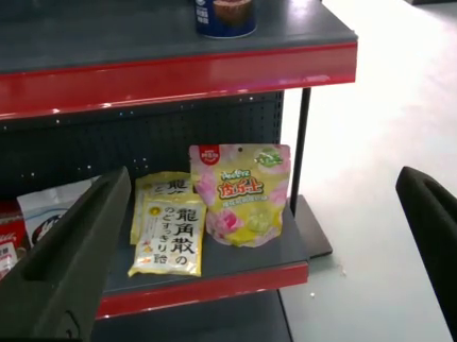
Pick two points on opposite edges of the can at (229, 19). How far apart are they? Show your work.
True size ≈ 5.9 cm
Opposite edges: (197, 19), (255, 19)
Size in the image = 255 - 197 = 58 px
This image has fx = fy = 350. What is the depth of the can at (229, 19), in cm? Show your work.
Depth = focal length × true size / size in the image = 350 × 5.9 / 58 = 35.6 cm
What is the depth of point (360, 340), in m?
1.049
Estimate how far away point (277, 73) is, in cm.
35.1
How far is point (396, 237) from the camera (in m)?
1.323
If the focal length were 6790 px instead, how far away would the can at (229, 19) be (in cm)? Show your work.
Depth = focal length × true size / size in the image = 6790 × 5.9 / 58 = 690.7 cm
